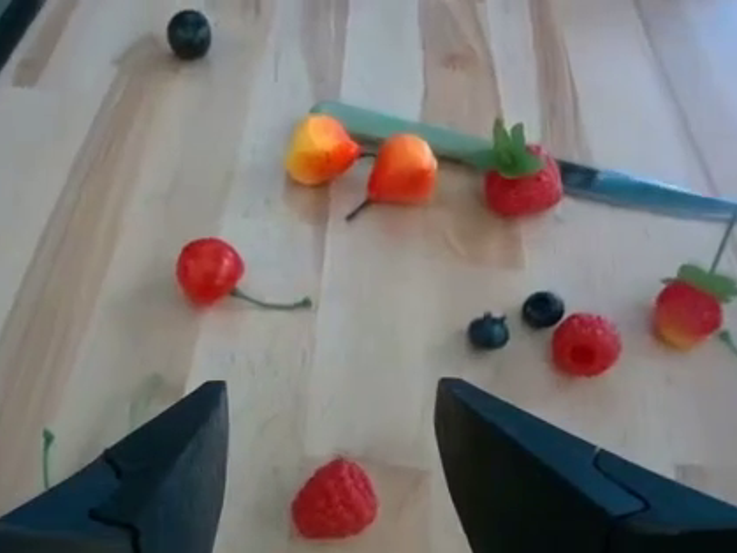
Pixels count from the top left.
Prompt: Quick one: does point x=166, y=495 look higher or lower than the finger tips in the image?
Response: In the image, point x=166, y=495 appears lower than the finger tips.

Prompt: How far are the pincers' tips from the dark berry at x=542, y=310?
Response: About 15.0 centimeters from the dark berry at x=542, y=310.

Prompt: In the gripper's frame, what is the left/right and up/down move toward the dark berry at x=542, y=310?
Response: Go 8.9 centimeters right and 2.3 centimeters down.

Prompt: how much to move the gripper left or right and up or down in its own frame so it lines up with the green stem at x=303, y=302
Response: Move the gripper 0.6 centimeters left and 2.2 centimeters down.

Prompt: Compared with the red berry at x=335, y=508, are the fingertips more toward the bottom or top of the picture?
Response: The fingertips are closer to the top edge than the red berry at x=335, y=508.

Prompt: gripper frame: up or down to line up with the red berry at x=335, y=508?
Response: For pointing at the red berry at x=335, y=508, the required vertical shift in gripper coordinates is down.

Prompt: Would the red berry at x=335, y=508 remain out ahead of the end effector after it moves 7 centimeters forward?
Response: No

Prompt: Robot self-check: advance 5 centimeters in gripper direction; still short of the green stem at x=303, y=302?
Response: Yes

